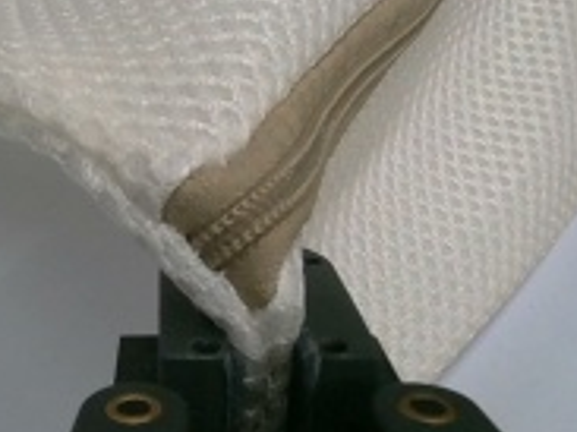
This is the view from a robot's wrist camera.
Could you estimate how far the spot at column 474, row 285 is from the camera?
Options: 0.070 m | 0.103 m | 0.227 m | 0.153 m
0.153 m
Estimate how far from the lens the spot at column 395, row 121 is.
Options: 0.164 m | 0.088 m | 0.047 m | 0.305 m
0.164 m
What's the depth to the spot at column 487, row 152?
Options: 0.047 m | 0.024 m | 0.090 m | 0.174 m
0.174 m
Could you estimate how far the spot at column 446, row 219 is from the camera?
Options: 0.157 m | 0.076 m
0.157 m
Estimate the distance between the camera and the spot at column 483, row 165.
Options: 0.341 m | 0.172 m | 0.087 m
0.172 m
